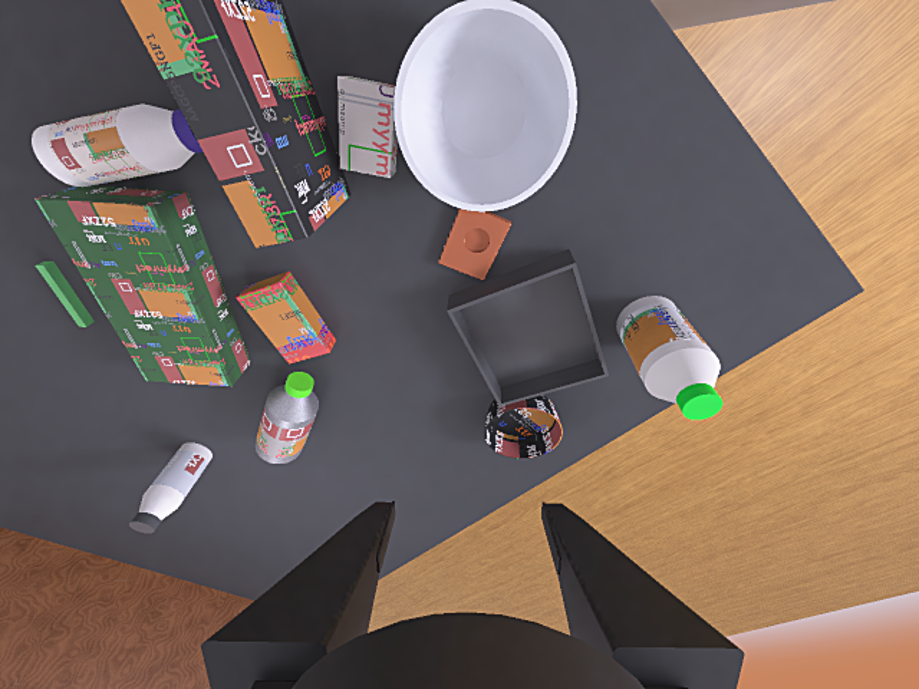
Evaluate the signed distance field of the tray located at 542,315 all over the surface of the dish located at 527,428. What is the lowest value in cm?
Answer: 0.6
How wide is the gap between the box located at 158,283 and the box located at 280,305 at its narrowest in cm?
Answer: 2.7
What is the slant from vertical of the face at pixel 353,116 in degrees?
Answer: 90
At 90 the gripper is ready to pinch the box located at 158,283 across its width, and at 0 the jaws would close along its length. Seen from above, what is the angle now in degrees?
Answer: 86
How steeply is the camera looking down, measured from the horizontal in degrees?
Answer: 53
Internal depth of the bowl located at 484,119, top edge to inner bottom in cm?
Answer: 5.1
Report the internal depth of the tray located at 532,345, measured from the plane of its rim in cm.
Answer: 2.8
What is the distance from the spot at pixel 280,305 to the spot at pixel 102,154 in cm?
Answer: 16.9
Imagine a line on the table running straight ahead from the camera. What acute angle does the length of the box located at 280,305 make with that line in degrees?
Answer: 23
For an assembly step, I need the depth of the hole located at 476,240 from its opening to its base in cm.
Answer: 0.5
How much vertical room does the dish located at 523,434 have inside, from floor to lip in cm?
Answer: 3.3
